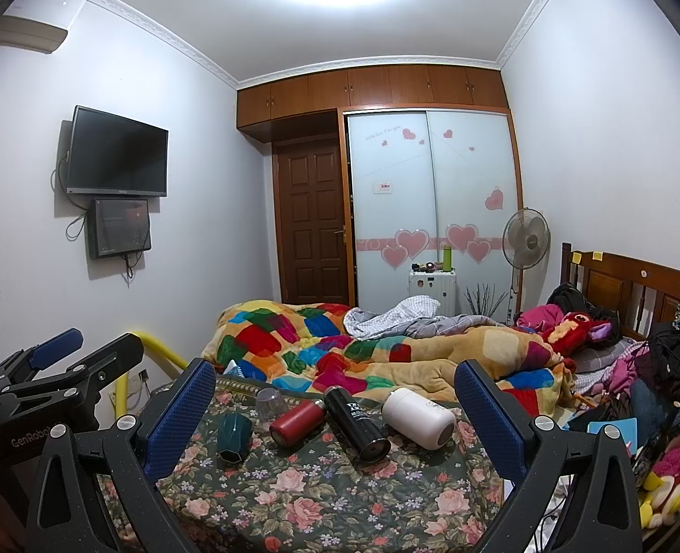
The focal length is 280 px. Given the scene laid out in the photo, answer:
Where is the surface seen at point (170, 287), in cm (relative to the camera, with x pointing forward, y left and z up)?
(159.6, 108.4, -6.4)

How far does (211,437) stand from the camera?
19.65 inches

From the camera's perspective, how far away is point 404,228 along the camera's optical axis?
2.307 meters

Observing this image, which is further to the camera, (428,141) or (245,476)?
(428,141)

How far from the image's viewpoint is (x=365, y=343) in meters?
1.070

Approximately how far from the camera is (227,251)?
2320 mm

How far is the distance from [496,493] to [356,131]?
8.231ft

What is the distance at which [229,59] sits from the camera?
1752 millimetres

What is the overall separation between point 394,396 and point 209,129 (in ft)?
7.636

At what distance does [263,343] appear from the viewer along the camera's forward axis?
1004mm

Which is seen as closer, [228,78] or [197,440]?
[197,440]

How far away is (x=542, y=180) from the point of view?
5.329 feet

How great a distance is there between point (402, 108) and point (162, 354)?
2561mm

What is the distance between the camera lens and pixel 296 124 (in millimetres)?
2503

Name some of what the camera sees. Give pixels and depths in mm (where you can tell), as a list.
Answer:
- fan (525, 245): 1626 mm
- clear glass (268, 402)
- black flask (355, 422): 468 mm
- red flask (297, 416): 502 mm
- wooden headboard (636, 287)
- white cup (418, 417): 446 mm

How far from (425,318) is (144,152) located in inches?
65.92

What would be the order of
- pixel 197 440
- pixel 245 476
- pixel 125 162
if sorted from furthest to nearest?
pixel 125 162, pixel 197 440, pixel 245 476

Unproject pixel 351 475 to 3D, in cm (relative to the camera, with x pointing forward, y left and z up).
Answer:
(39.9, -2.1, -34.0)
